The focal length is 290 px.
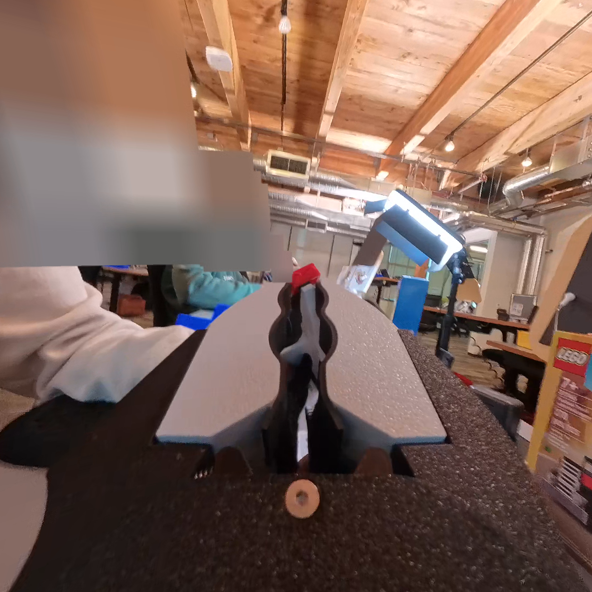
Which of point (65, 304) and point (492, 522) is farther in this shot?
point (65, 304)

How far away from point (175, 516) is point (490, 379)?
16.128 ft

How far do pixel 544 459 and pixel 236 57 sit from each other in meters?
4.494

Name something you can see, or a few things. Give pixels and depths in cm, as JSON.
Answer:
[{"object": "white sleeve", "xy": [57, 328], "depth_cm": 35.2}]

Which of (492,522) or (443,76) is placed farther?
(443,76)

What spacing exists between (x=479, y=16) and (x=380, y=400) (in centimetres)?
373.8

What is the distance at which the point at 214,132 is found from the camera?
5083mm

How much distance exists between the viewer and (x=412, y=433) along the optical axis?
0.064 m

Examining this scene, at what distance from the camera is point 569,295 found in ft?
1.236

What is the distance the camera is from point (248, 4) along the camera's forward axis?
2.834m

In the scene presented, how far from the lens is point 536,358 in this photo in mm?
1657

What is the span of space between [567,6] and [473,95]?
109.9 cm

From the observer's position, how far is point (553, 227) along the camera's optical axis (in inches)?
189.57

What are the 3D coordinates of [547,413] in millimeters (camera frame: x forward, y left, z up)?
(273, -251, -117)

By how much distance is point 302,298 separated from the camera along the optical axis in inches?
5.84

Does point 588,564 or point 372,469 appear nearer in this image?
point 372,469

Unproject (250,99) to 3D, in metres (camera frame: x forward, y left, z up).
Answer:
(4.267, 0.634, 2.858)

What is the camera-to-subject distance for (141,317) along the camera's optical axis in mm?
4154
